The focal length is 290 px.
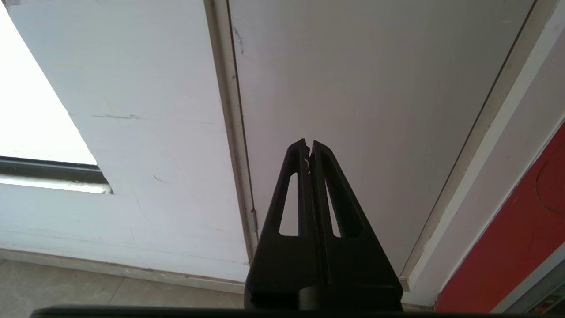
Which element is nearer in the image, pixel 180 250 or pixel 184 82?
pixel 184 82

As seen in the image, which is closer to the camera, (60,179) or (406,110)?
(406,110)

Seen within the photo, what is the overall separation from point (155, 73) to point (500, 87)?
68.5cm

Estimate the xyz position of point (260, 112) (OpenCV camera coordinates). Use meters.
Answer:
(-0.057, -0.113, 0.660)

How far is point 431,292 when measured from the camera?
3.178 ft

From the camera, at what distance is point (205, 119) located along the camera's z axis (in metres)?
0.65

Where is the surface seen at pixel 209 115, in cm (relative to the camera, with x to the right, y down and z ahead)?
(-17.0, -10.3, 64.3)

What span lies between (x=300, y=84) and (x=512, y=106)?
40.6 centimetres

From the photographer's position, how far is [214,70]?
575mm

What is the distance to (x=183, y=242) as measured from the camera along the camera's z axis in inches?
39.67

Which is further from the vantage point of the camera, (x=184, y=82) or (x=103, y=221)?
(x=103, y=221)

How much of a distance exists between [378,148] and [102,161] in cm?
73.9

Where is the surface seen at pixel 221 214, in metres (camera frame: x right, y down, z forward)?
(-0.192, 0.160, 0.870)

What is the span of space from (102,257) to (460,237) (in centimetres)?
132.2

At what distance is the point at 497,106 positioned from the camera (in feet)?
1.87

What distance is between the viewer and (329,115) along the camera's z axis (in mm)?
639

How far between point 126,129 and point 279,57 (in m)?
0.42

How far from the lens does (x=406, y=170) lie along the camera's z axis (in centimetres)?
70.4

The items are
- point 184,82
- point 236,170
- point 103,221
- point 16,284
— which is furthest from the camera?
point 16,284

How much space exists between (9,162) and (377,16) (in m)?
1.23

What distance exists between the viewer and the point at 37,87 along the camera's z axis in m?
0.76

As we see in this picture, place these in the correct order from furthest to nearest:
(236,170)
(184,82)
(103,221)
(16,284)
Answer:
(16,284), (103,221), (236,170), (184,82)

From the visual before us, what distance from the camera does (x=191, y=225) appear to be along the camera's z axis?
0.94 metres
